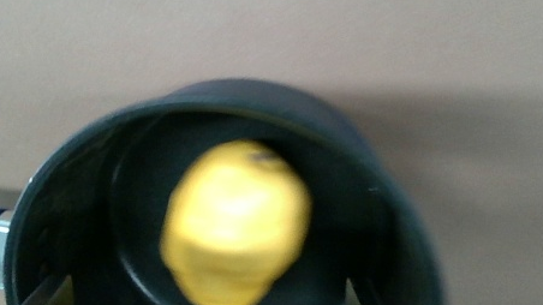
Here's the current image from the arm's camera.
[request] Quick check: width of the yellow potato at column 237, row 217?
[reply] 3.0 inches
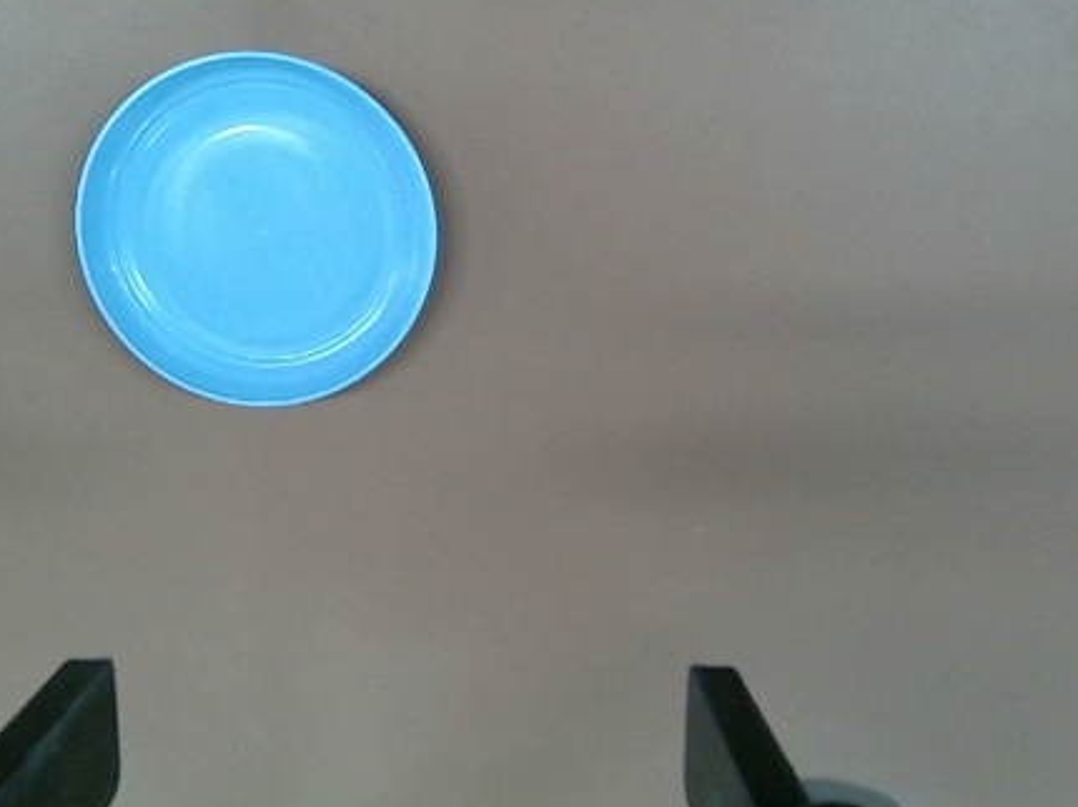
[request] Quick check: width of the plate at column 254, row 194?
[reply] 7.8 inches
